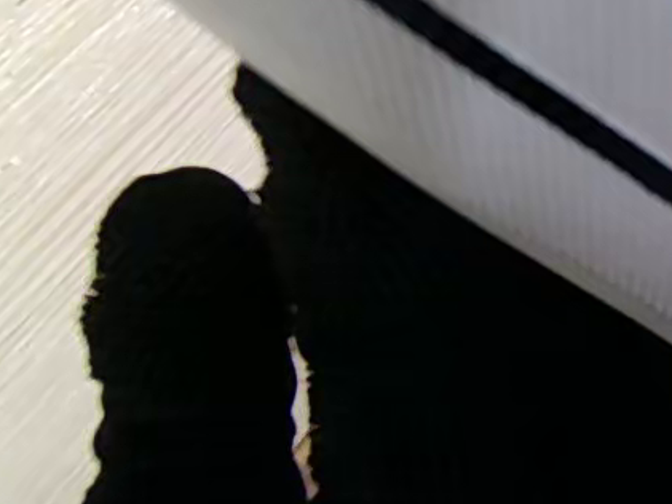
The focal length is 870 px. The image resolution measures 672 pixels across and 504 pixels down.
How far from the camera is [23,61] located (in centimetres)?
20.1

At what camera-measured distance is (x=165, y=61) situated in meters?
0.238

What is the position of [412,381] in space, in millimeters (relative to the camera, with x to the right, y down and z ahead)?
(7, 12, 82)

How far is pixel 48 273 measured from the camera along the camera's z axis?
0.808ft

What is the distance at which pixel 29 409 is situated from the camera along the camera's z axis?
27.1cm

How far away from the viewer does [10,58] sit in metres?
0.198

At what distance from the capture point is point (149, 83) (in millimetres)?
238

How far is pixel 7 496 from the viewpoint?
11.24 inches

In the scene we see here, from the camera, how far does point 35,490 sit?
0.297 meters

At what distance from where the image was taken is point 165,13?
0.228m
